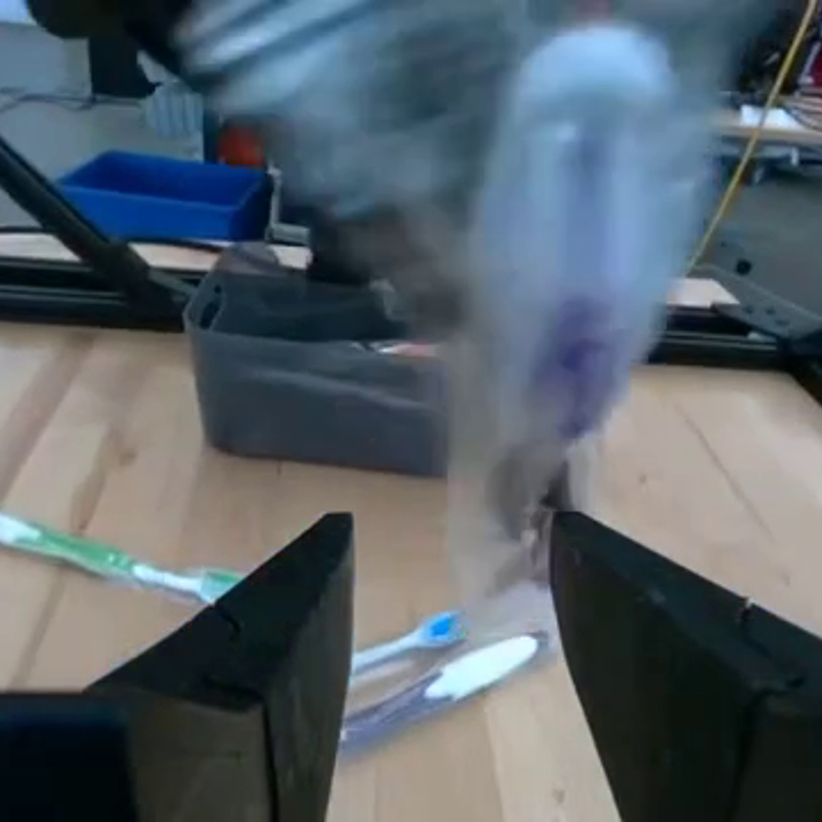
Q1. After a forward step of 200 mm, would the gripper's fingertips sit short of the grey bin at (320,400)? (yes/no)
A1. yes

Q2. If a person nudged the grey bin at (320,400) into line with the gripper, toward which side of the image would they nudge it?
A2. right

